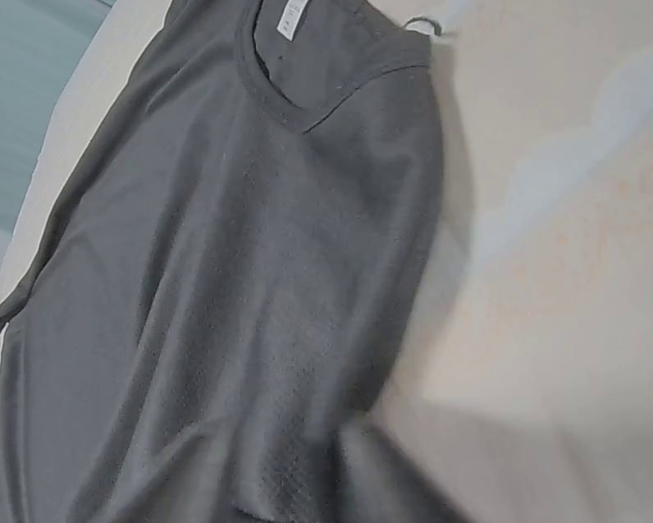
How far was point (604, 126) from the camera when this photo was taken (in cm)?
8.8

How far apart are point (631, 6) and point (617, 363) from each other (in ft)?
0.282

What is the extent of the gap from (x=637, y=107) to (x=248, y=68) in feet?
0.588

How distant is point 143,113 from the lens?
32.3cm

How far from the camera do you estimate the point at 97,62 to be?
752mm

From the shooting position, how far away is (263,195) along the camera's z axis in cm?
16.7

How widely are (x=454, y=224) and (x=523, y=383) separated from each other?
0.043m

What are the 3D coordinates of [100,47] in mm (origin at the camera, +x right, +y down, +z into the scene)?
(-540, -507, 847)

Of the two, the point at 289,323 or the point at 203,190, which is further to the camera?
the point at 203,190

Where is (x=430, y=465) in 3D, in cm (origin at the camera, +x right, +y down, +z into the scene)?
(2.5, 4.9, 9.8)

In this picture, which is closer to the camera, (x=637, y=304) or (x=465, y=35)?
(x=637, y=304)

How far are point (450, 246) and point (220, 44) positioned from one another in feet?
0.700

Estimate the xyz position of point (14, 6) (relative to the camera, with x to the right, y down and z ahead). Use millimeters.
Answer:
(-1194, -957, 1177)

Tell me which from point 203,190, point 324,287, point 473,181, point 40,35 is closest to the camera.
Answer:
point 473,181

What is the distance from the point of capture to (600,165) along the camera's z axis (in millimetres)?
87

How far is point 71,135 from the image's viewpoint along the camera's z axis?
64.2 centimetres

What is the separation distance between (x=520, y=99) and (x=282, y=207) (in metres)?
0.090

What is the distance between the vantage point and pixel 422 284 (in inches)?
4.46

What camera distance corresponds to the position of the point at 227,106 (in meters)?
0.215

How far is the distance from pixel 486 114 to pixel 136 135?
0.299 metres

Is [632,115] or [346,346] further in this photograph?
[346,346]

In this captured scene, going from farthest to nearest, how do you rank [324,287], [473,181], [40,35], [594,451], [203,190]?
[40,35], [203,190], [324,287], [473,181], [594,451]

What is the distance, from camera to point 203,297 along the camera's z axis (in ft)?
0.527
